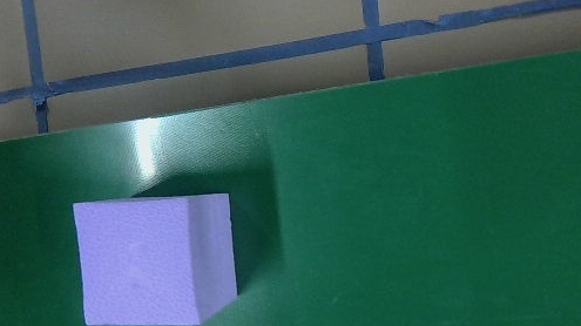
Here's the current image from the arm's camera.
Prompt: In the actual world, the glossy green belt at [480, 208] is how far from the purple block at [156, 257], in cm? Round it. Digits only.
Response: 17

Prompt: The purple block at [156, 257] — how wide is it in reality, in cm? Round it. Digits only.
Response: 8

